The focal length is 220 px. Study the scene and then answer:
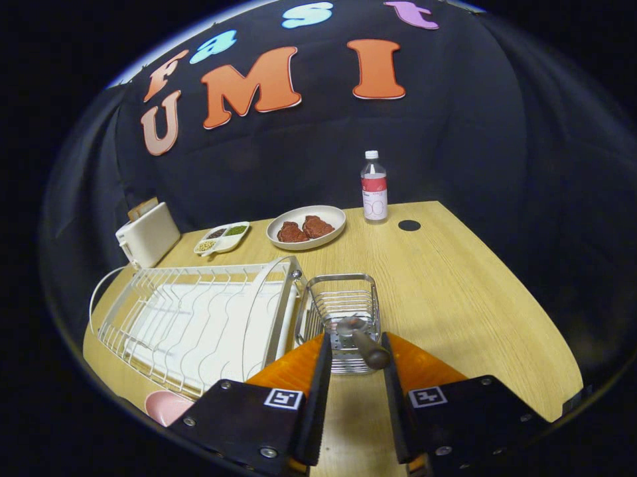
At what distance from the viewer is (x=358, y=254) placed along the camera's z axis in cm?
40.3

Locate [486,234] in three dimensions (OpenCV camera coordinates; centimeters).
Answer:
(59.8, -2.2, 61.2)

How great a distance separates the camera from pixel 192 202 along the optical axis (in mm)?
736

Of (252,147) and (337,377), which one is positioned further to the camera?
(252,147)

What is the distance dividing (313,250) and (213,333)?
27.1 cm

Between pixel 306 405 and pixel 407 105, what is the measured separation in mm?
699

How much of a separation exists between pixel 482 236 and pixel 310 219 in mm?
608

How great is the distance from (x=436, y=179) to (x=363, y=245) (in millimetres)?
382

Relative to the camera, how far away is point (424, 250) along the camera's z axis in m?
0.371

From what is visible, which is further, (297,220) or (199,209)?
(199,209)

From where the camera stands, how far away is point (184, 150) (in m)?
0.622

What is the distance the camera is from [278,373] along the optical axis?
0.086m

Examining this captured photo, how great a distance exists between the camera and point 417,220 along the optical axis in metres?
0.492

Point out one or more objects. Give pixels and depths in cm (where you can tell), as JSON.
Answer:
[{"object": "wooden table", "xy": [467, 298], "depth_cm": 24.0}, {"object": "white wire dish rack", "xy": [198, 318]}, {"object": "spoon", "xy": [362, 341]}, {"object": "small wire basket", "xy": [344, 302]}, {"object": "water bottle", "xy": [374, 187]}, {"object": "pink plate", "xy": [165, 406]}]

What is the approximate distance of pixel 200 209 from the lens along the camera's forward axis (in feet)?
2.446

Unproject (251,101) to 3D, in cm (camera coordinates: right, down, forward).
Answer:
(-22.6, -47.5, 51.3)

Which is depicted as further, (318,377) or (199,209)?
(199,209)

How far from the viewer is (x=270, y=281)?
0.365m
